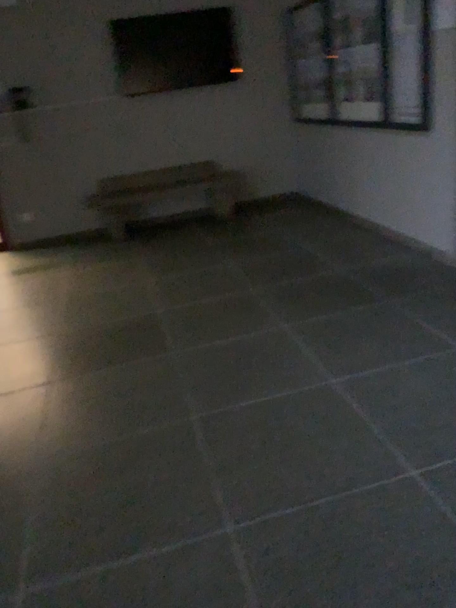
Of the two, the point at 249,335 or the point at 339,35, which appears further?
the point at 339,35

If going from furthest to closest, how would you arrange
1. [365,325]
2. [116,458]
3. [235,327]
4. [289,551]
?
[235,327] → [365,325] → [116,458] → [289,551]

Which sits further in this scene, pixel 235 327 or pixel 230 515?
pixel 235 327

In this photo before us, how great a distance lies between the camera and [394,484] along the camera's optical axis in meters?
1.79

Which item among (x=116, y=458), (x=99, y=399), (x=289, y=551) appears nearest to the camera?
(x=289, y=551)

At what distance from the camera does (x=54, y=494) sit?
2.00 metres

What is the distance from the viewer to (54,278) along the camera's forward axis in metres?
4.57

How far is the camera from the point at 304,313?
3.18 metres

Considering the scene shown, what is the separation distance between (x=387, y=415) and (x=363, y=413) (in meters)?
0.10

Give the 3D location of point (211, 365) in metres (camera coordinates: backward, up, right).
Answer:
(-2.74, -0.37, -0.08)

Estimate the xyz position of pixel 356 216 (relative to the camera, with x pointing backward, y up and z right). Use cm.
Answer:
(-479, 76, 122)

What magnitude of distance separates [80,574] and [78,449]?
2.27 feet

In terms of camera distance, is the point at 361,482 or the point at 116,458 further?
the point at 116,458

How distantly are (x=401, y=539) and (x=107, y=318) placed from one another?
97.1 inches

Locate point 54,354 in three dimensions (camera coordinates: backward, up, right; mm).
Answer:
(-3154, -350, -1066)

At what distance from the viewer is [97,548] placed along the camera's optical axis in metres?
1.71

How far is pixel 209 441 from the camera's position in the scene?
2.16 meters

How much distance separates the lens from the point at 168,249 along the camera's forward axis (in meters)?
4.93

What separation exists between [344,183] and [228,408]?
315 cm

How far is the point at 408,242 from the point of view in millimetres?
3990

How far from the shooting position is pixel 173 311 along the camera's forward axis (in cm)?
349

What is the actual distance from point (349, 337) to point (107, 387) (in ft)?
4.40

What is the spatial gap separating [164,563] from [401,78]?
136 inches
